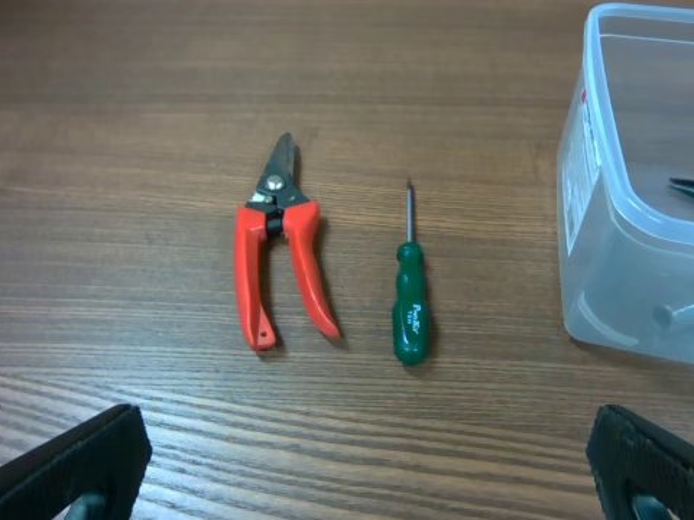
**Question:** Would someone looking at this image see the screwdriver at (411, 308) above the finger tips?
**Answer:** Yes.

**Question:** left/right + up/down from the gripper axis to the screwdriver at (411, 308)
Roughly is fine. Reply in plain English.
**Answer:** To line the gripper up with the screwdriver at (411, 308) in its own frame, it should move 0.02 metres to the right and 0.05 metres down.

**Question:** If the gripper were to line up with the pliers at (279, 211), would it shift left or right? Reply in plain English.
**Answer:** With respect to the fingers, the pliers at (279, 211) are located on the left.

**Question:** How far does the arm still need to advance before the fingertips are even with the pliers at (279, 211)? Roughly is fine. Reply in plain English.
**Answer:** To be level with the pliers at (279, 211), the gripper must still advance 0.20 metres.

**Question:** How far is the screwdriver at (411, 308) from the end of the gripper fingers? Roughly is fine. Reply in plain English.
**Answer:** From the fingertips, the distance to the screwdriver at (411, 308) comes to 0.14 metres.

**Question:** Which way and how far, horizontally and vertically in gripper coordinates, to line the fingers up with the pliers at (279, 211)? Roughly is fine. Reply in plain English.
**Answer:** To line the gripper up with the pliers at (279, 211) in its own frame, it should move 0.06 metres to the left and 0.03 metres down.

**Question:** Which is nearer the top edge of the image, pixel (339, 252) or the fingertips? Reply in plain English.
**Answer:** Pixel (339, 252) is nearer the top of the image than the fingertips.

